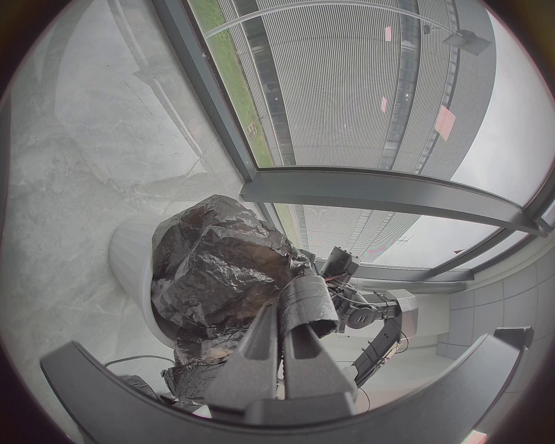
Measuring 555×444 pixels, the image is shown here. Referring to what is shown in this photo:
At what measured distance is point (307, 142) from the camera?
53.0cm

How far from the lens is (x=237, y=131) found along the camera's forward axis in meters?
0.516

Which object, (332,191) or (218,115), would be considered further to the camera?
(332,191)

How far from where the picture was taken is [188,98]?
1.046 ft

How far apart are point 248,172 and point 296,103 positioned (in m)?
0.337

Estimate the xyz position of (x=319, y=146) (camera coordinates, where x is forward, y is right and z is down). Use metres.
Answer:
(0.532, 0.165, -0.298)

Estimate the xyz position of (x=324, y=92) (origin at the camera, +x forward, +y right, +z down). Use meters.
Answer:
(0.346, 0.141, -0.388)

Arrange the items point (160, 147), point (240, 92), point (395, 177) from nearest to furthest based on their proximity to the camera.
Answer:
point (160, 147) < point (240, 92) < point (395, 177)

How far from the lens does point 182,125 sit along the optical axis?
0.329 meters

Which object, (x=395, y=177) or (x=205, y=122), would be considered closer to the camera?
(x=205, y=122)

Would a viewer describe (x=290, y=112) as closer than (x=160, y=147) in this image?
No

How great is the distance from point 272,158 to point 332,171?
10.61 inches

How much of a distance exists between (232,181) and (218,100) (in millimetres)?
319

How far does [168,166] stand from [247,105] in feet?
1.110

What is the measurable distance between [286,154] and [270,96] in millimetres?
245

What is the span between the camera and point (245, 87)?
14.62 inches

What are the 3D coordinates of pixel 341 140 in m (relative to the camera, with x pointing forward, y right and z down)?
(0.483, 0.236, -0.302)

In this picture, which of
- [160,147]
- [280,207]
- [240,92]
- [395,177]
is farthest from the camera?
[280,207]

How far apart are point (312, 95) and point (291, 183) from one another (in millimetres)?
341

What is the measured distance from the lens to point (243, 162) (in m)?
0.589

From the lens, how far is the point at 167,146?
1.005 ft

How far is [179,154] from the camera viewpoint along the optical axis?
13.60 inches

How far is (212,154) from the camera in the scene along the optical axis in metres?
0.472
